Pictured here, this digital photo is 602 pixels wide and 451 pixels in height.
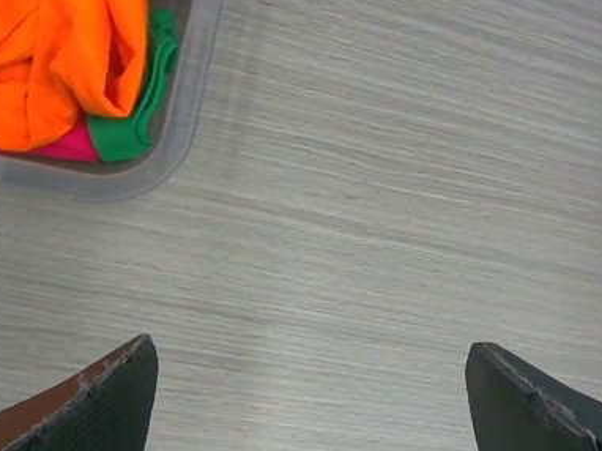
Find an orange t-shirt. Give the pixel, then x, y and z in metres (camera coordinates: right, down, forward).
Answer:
[5, 18], at (-0.139, -0.097, 0.306)

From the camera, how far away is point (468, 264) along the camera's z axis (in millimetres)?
395

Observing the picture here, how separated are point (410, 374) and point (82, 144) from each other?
229mm

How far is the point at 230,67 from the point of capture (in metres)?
0.388

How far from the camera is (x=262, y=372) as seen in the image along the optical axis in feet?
1.158

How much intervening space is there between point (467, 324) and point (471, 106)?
14.7 cm

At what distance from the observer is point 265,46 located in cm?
39.6

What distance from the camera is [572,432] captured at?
0.087m

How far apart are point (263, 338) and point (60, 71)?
0.570 feet

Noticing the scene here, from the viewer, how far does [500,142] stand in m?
0.419

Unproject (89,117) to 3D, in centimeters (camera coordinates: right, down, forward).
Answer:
(-11.0, -5.6, 33.4)

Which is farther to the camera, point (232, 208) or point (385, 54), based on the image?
point (385, 54)

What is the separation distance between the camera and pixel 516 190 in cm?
41.4

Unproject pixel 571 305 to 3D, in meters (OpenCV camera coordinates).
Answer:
(0.183, 0.054, 0.406)

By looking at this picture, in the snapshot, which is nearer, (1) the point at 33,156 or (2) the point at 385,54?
(1) the point at 33,156

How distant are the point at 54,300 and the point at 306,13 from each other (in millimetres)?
233

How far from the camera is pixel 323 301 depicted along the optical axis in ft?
1.212

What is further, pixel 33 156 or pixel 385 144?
pixel 385 144
